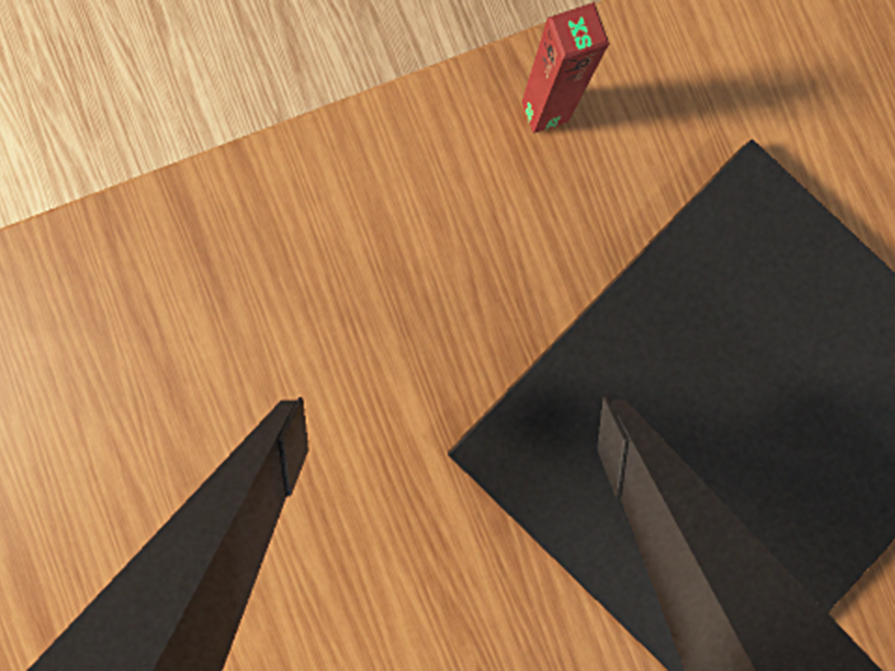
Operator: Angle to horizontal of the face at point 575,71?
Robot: 90°
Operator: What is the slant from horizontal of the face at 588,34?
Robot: 1°
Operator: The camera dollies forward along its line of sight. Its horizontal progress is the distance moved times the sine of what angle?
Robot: 3°
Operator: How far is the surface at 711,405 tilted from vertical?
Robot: 90°
